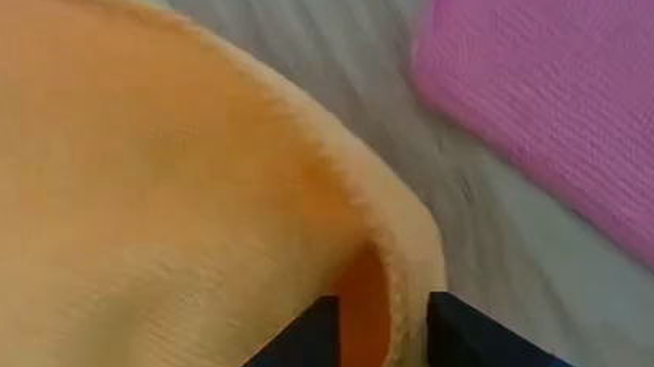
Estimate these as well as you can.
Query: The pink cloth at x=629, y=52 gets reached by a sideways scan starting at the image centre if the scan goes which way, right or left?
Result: right
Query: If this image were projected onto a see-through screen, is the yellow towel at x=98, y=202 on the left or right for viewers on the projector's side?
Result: left
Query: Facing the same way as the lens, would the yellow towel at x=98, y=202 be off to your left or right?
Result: left
